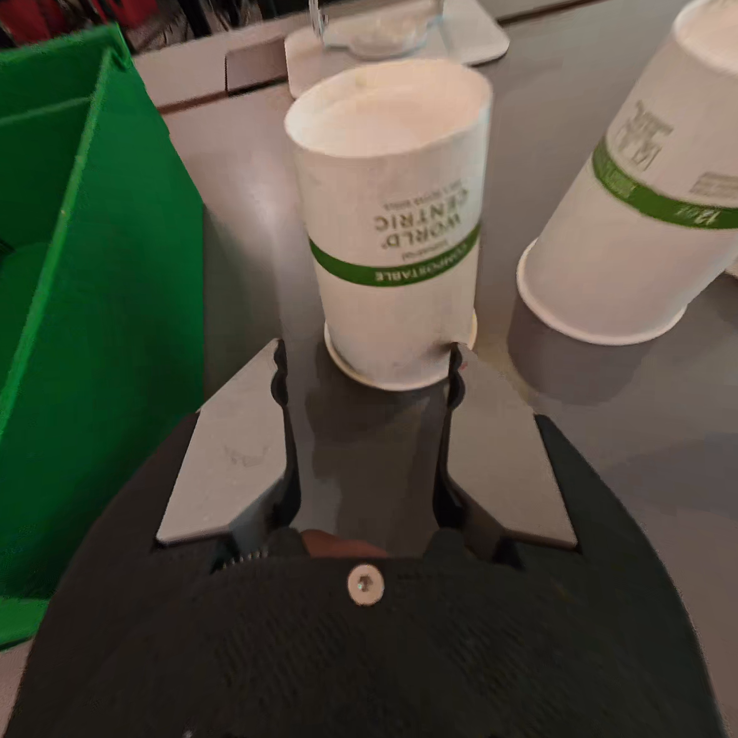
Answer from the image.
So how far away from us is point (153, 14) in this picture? approximately 264.9 centimeters
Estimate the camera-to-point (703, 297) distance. approximately 17.5 centimeters
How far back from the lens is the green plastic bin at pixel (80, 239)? approximately 10.9 centimeters
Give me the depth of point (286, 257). approximately 22.7 centimeters
